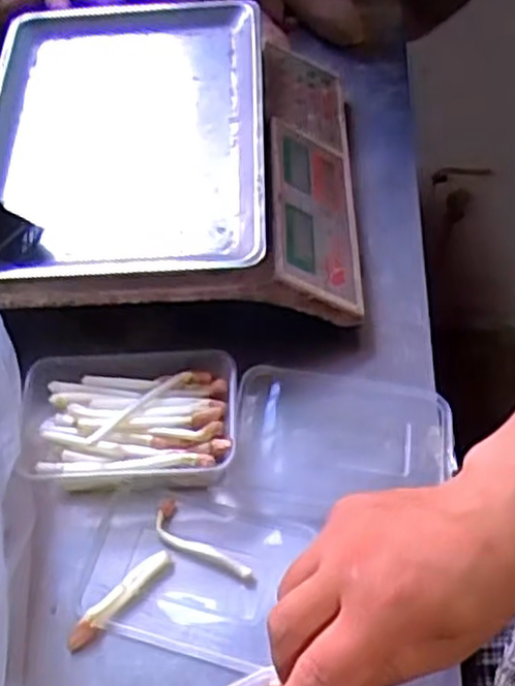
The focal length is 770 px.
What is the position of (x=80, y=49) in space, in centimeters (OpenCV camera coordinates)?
(-16.6, -27.2, 74.1)

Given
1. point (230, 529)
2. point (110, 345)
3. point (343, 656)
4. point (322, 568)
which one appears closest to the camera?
point (343, 656)

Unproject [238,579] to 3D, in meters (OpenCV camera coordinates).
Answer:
(-0.014, 0.172, 0.547)

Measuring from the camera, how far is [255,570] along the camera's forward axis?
1.827ft

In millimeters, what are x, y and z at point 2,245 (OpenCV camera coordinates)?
(-200, -76, 607)

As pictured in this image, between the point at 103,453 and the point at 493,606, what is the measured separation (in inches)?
13.62

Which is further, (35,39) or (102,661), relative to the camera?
(35,39)

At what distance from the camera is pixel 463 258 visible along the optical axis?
4.789ft

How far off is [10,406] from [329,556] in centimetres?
32.4

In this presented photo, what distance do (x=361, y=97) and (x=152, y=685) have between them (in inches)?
24.12

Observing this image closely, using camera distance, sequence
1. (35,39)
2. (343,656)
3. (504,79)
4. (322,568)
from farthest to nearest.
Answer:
(504,79) → (35,39) → (322,568) → (343,656)

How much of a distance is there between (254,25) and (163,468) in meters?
0.43

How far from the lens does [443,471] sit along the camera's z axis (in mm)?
594

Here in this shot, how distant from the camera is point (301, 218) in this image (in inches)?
26.15

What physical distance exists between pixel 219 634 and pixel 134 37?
1.759 ft

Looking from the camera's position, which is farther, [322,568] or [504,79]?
[504,79]

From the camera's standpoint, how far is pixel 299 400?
62.0 centimetres

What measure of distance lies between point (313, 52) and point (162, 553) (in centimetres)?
52.5

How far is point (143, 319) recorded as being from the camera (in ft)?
2.08

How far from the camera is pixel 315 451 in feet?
1.96

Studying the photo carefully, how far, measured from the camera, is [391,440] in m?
0.61

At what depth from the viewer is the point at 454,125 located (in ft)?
4.03

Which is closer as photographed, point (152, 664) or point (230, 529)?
point (152, 664)
